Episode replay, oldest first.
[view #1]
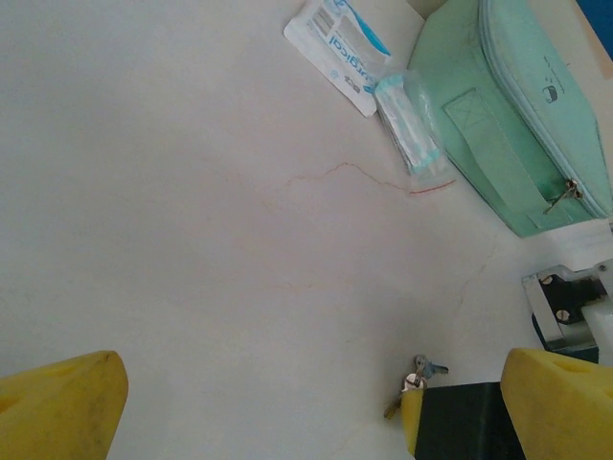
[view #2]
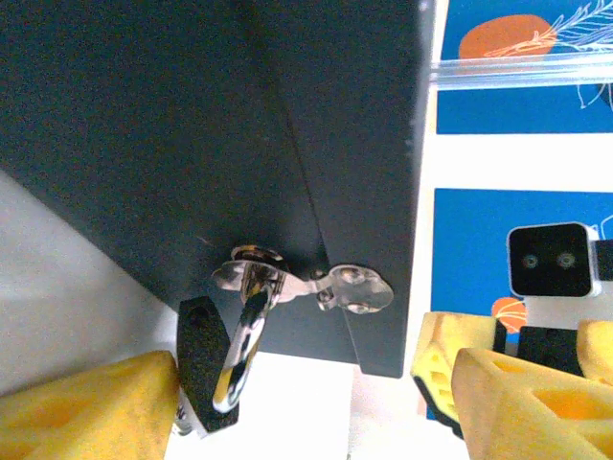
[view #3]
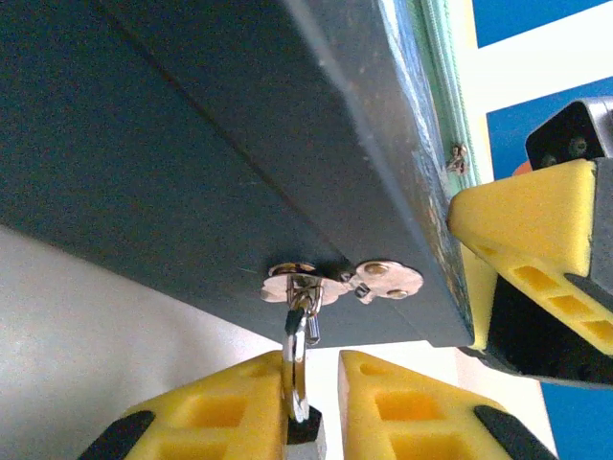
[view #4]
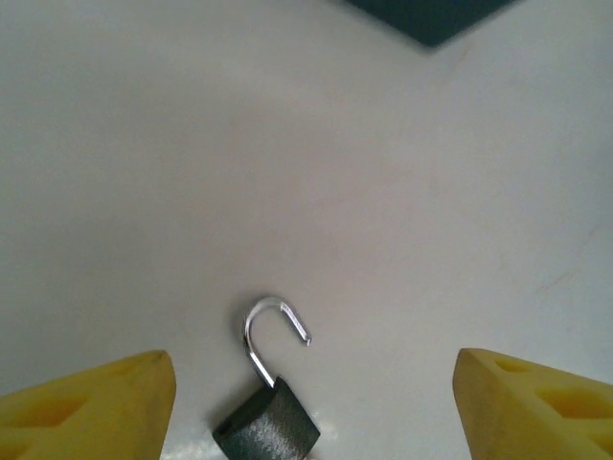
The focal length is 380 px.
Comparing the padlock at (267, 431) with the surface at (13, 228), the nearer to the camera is the surface at (13, 228).
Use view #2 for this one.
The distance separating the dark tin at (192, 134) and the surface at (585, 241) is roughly 223 mm.
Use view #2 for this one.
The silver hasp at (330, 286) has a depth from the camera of 96 mm.
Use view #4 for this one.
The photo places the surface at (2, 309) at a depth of 110 mm.
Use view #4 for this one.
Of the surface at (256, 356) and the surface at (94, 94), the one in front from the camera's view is the surface at (94, 94).
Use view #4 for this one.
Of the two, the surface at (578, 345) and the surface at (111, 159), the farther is the surface at (578, 345).
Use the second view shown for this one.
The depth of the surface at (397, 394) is 660 mm.
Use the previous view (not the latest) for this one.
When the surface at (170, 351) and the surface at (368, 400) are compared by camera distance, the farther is the surface at (170, 351).
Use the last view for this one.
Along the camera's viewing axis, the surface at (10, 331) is 110 mm out.
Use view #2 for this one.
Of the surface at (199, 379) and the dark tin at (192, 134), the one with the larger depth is the surface at (199, 379).
